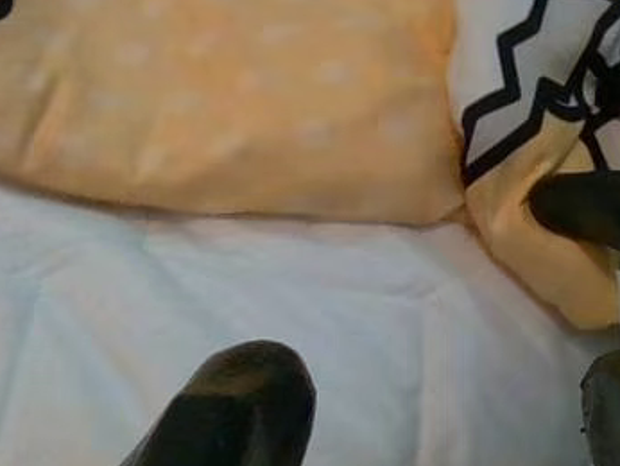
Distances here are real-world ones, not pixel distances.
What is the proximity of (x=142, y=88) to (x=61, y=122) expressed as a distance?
0.091 feet

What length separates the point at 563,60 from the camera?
241 millimetres

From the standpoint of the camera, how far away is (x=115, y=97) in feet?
0.819

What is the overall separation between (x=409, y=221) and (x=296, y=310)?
5.3cm

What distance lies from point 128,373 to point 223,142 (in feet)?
0.270

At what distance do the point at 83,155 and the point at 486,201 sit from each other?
131mm

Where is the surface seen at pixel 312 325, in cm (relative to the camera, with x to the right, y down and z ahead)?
(0.1, 2.8, 22.2)

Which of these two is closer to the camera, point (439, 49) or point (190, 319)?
point (190, 319)

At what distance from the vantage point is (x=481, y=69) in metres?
0.242

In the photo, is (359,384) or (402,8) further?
(402,8)

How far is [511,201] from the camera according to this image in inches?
9.44

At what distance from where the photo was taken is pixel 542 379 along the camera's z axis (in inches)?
9.49

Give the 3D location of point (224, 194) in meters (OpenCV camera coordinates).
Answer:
(-0.027, -0.012, 0.241)

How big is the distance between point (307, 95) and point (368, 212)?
45mm

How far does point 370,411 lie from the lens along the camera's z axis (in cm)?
21.5

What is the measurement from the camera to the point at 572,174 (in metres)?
0.225

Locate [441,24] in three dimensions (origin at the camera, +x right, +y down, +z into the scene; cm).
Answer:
(4.8, -7.6, 27.0)

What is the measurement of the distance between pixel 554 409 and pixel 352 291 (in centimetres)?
8.4

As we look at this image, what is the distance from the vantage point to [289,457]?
0.305ft

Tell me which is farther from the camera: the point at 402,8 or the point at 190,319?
the point at 402,8

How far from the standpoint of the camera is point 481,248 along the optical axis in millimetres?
249
